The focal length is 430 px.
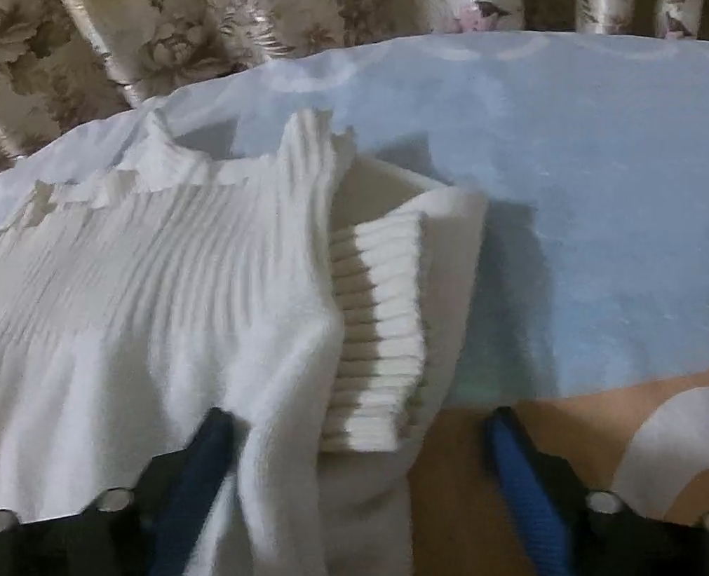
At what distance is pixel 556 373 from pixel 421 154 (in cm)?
10.8

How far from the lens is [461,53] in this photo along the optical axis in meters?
0.22

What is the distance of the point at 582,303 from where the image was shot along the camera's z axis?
125 millimetres

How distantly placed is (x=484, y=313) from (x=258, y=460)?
82 millimetres

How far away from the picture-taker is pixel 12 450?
11.3cm

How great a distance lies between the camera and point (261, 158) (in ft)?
0.61

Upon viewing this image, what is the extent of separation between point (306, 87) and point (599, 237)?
179 millimetres

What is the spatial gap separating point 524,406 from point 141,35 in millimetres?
565

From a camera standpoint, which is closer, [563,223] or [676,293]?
[676,293]

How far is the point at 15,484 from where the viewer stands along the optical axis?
10.5 cm

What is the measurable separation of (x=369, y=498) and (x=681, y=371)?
10.1cm

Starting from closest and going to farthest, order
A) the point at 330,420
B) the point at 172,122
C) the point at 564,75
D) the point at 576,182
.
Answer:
the point at 330,420
the point at 576,182
the point at 564,75
the point at 172,122

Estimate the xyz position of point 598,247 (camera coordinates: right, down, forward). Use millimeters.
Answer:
(86, -15, 135)

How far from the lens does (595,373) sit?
0.369ft

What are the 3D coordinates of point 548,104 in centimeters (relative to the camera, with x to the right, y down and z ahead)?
(9.4, -9.0, 18.2)

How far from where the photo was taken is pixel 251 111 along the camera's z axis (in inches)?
9.13

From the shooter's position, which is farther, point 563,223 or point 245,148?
point 245,148

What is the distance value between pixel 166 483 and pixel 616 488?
112 millimetres

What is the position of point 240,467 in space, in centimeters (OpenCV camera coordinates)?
(-2.6, 4.1, 9.0)

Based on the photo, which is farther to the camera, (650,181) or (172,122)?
(172,122)

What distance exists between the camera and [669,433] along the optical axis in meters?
0.10

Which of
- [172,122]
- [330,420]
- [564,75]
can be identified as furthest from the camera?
[172,122]

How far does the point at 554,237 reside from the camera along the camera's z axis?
14.1cm
